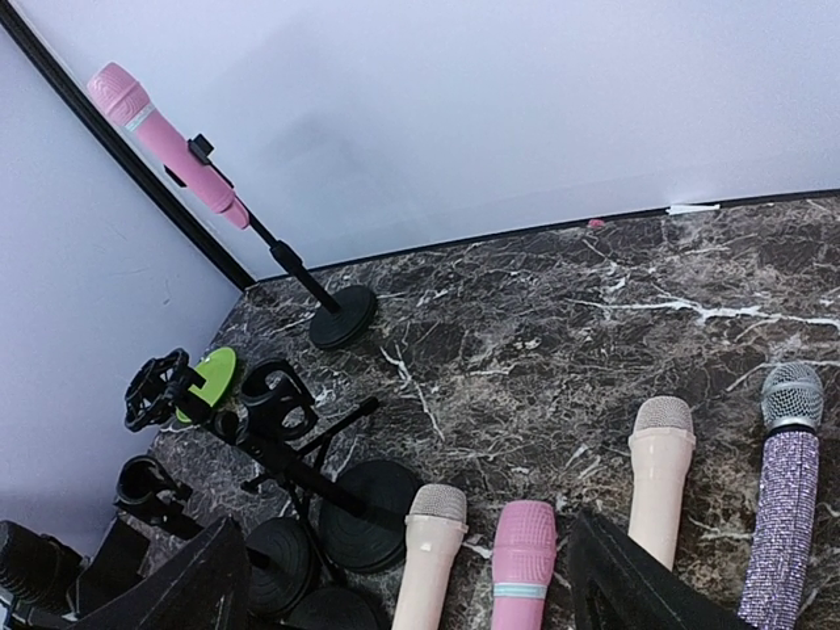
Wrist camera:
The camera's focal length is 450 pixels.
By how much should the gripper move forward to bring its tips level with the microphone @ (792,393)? 11.3 centimetres
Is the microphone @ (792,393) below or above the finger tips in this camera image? above
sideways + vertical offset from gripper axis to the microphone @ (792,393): right 25.0 centimetres, down 5.2 centimetres
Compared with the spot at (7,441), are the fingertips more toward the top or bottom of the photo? bottom
